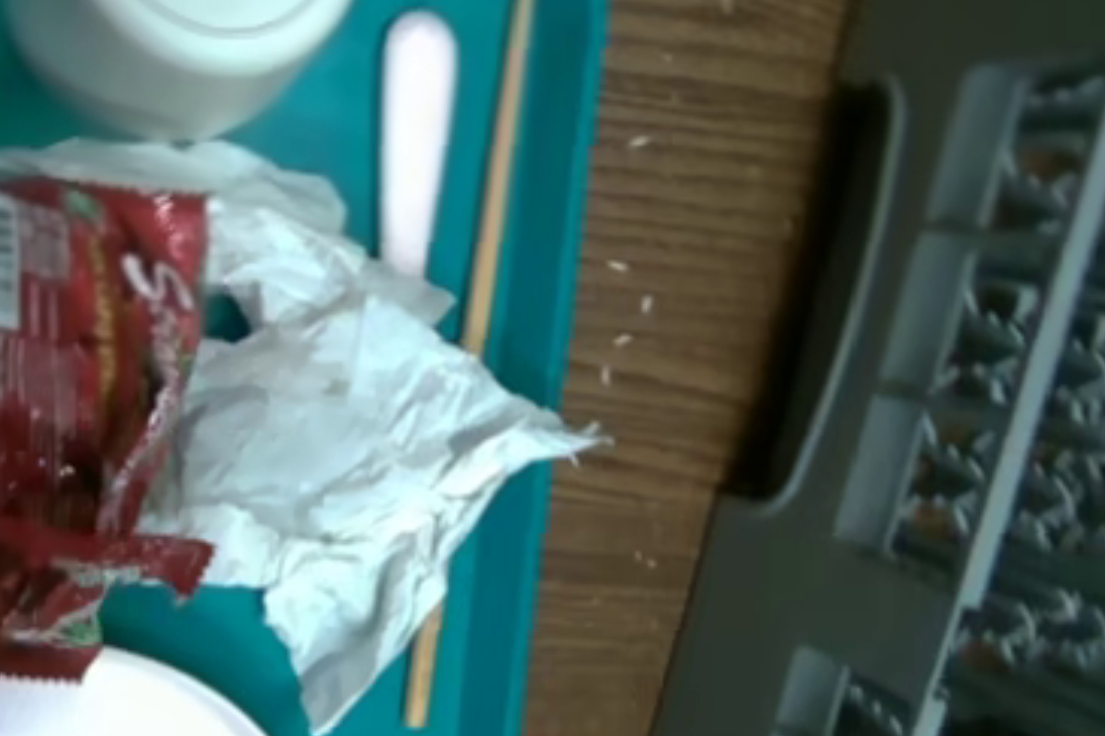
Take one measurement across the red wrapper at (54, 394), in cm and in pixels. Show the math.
Real size ~ 11.8 cm
Edges: (54, 183), (54, 676)
Size in pixels = 676 - 183 = 493 px
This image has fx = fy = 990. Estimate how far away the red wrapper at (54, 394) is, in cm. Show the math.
Depth = focal length * real size / size in pixels = 990 * 11.8 / 493 = 23.7 cm
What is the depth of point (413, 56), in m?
0.282
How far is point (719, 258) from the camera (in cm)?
34.5
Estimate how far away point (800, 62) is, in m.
0.342
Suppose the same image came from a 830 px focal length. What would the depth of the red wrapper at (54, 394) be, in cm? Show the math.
Depth = focal length * real size / size in pixels = 830 * 11.8 / 493 = 19.9 cm
